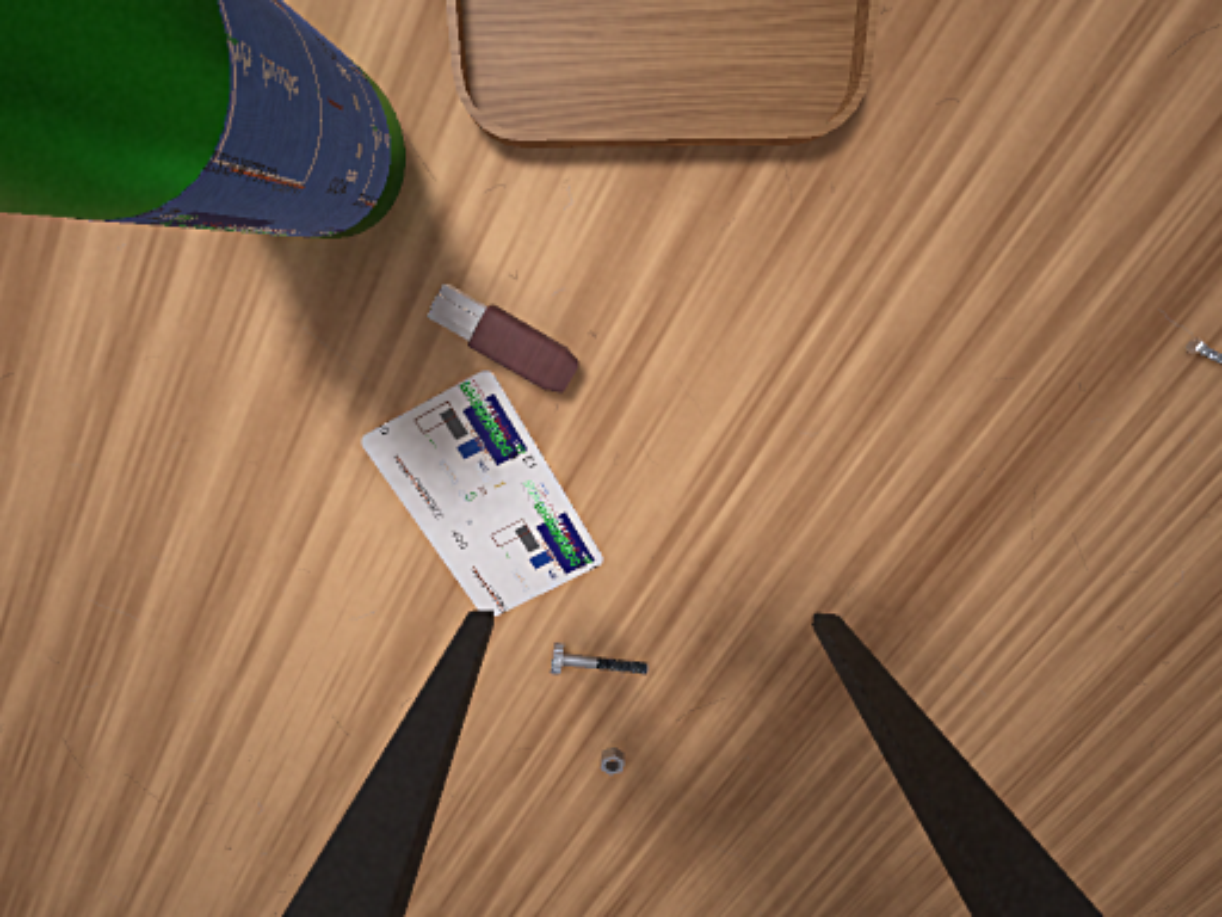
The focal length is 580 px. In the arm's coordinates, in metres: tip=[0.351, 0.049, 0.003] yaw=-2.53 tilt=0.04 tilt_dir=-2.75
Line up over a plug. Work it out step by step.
Plug: at (504, 340)
Going straight down, the gripper lands at: (625, 471)
Gap right in the image ≈ -0.040 m
Gap up in the image ≈ 0.049 m
Image right, in the arm's axes = (cos(yaw), sin(yaw)) = (cos(-2.53), sin(-2.53)) = (-0.819, -0.574)
Image up, in the arm's axes = (-sin(yaw), cos(yaw)) = (0.574, -0.819)
Move = gap right × image right + gap up × image up = -0.040 × (-0.819, -0.574) + 0.049 × (0.574, -0.819) = (0.061, -0.017) m
New position = tip + move = (0.351, 0.049) + (0.061, -0.017) = (0.412, 0.032) m
Distance to move = √(0.061² + (-0.017)²) = 0.063 m
Lined up before the move (within 0.02 m)? 0.063 ≥ 0.02, so no
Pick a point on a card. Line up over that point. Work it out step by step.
Card: at (483, 495)
Going straight down, the gripper lands at: (625, 471)
Gap right in the image ≈ -0.052 m
Gap up in the image ≈ -0.009 m
Image right, in the arm's axes = (cos(yaw), sin(yaw)) = (cos(-2.53), sin(-2.53)) = (-0.819, -0.574)
Image up, in the arm's axes = (-sin(yaw), cos(yaw)) = (0.574, -0.819)
Move = gap right × image right + gap up × image up = -0.052 × (-0.819, -0.574) + (-0.009) × (0.574, -0.819) = (0.037, 0.037) m
New position = tip + move = (0.351, 0.049) + (0.037, 0.037) = (0.388, 0.086) m
Distance to move = √(0.037² + 0.037²) = 0.052 m
Lined up before the move (within 0.02 m)? 0.052 ≥ 0.02, so no
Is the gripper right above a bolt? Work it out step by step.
Bolt: at (593, 662)
Going straight down, the gripper lands at: (625, 471)
Gap right in the image ≈ -0.011 m
Gap up in the image ≈ -0.078 m
Image right, in the arm's axes = (cos(yaw), sin(yaw)) = (cos(-2.53), sin(-2.53)) = (-0.819, -0.574)
Image up, in the arm's axes = (-sin(yaw), cos(yaw)) = (0.574, -0.819)
Move = gap right × image right + gap up × image up = -0.011 × (-0.819, -0.574) + (-0.078) × (0.574, -0.819) = (-0.036, 0.070) m
New position = tip + move = (0.351, 0.049) + (-0.036, 0.070) = (0.315, 0.119) m
Distance to move = √((-0.036)² + 0.070²) = 0.079 m
Lined up (within 0.02 m)? 0.079 ≥ 0.02, so no
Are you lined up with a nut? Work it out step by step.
Nut: at (612, 765)
Going straight down, the gripper lands at: (625, 471)
Gap right in the image ≈ -0.002 m
Gap up in the image ≈ -0.137 m
Image right, in the arm's axes = (cos(yaw), sin(yaw)) = (cos(-2.53), sin(-2.53)) = (-0.819, -0.574)
Image up, in the arm's axes = (-sin(yaw), cos(yaw)) = (0.574, -0.819)
Move = gap right × image right + gap up × image up = -0.002 × (-0.819, -0.574) + (-0.137) × (0.574, -0.819) = (-0.077, 0.113) m
New position = tip + move = (0.351, 0.049) + (-0.077, 0.113) = (0.274, 0.162) m
Distance to move = √((-0.077)² + 0.113²) = 0.137 m
Lined up (within 0.02 m)? 0.137 ≥ 0.02, so no
